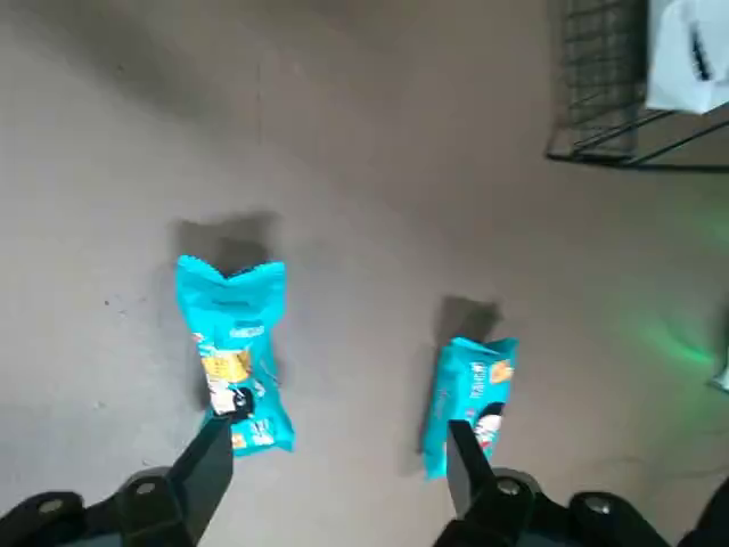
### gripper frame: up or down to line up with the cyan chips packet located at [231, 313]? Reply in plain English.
To aim directly at the cyan chips packet located at [231, 313], the end effector must shift, in its own frame, up.

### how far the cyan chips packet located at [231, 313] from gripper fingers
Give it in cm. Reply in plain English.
The cyan chips packet located at [231, 313] sits 9.0 cm from the gripper's fingertips.

